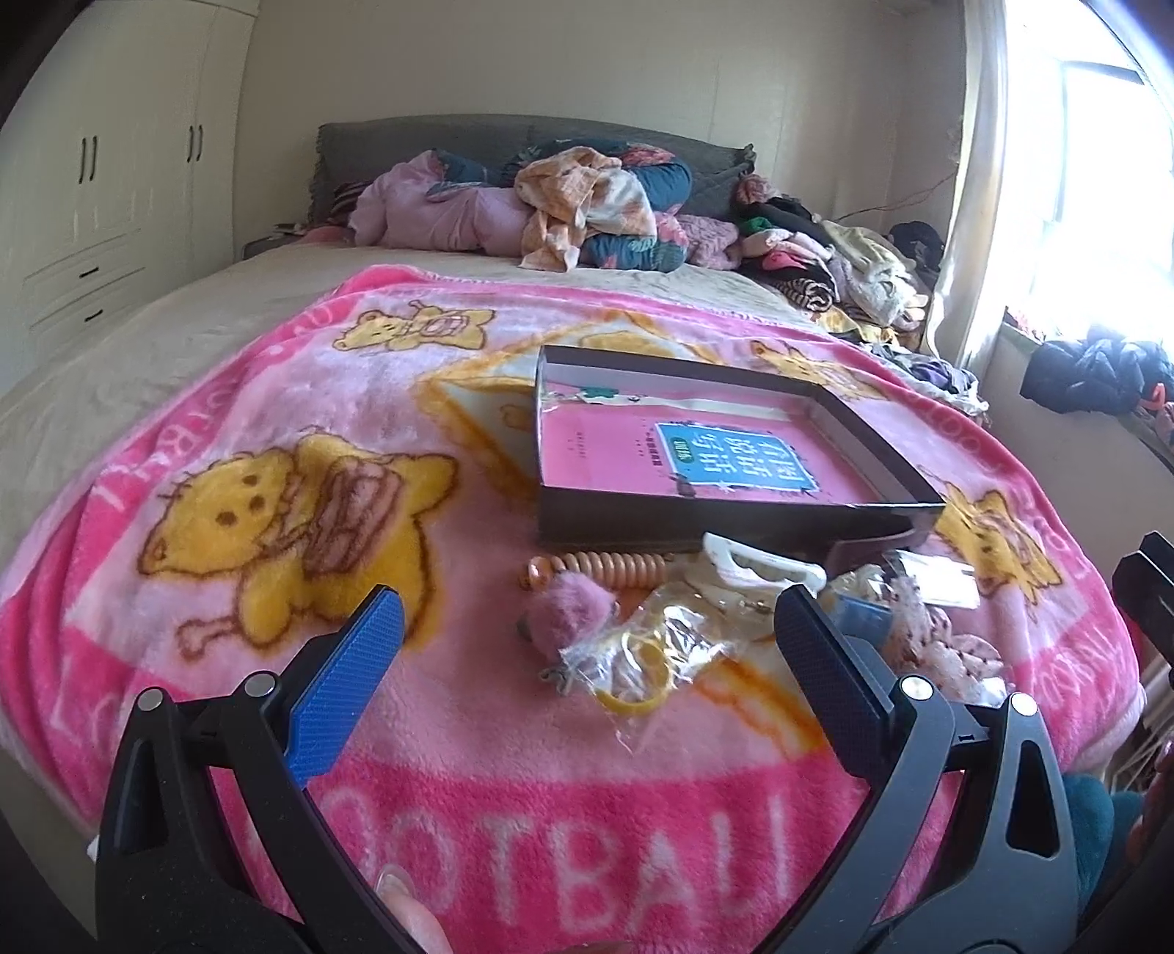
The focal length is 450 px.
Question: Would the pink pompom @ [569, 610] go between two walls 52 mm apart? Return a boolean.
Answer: true

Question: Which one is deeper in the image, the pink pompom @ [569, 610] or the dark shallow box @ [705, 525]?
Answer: Of the dark shallow box @ [705, 525] and the pink pompom @ [569, 610], the more distant from the viewpoint is the dark shallow box.

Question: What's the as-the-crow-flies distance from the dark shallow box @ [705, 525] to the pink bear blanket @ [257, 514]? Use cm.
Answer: Taking depth into account, the dark shallow box @ [705, 525] and the pink bear blanket @ [257, 514] are 26.5 cm apart.

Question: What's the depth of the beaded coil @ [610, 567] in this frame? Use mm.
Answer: The beaded coil @ [610, 567] appears at a camera distance of 218 mm.

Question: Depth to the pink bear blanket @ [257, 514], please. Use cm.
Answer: The pink bear blanket @ [257, 514] has a depth from the camera of 22.2 cm.

